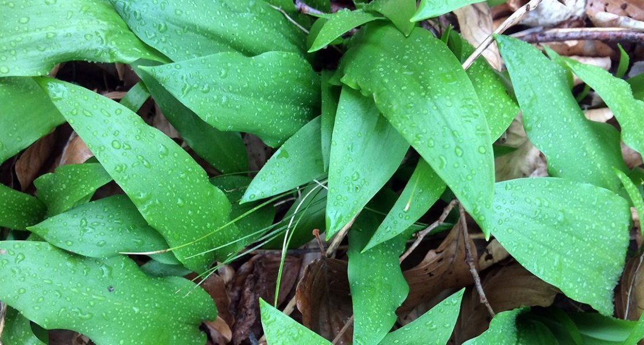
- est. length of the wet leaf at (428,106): 12.8 cm
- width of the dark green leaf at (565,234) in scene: 6.3 cm
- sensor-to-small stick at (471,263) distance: 35.1 cm
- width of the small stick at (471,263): 0.4 cm
